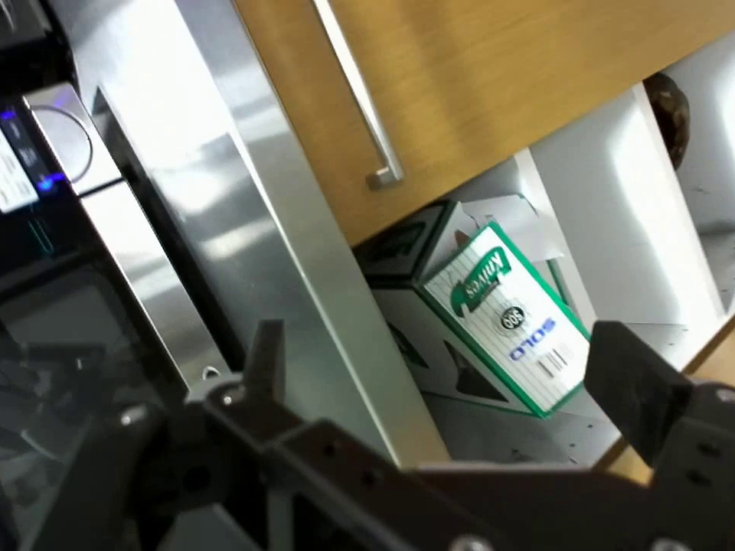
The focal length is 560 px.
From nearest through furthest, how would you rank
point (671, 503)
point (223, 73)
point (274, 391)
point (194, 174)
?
1. point (671, 503)
2. point (274, 391)
3. point (223, 73)
4. point (194, 174)

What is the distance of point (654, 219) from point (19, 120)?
624 mm

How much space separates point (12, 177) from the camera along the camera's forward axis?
436 mm

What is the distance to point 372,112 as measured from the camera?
36.6 centimetres

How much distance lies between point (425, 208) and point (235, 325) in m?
0.19

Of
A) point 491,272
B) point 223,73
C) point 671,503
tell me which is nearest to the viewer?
point 671,503

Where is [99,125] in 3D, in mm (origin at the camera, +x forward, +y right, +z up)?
(496, -244, 136)

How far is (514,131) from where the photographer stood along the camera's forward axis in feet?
1.55

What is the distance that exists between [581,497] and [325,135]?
0.31 m

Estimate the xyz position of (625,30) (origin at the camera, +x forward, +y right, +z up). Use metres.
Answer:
(0.564, 0.248, 0.237)

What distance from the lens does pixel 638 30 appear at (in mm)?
576

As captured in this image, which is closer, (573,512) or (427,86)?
(573,512)

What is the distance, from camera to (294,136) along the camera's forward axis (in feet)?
1.09

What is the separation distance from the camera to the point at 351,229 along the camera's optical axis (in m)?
0.38

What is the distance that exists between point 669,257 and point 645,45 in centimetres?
22.5

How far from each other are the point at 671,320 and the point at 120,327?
1.996 ft

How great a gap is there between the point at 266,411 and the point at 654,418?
0.291 ft

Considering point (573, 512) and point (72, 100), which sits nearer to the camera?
point (573, 512)

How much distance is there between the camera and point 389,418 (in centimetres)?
35.3

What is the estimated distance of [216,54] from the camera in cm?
31.3

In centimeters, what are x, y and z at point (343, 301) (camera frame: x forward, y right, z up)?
(34.0, -1.5, -1.6)

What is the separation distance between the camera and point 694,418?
111 mm

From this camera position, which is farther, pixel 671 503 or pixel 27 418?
pixel 27 418
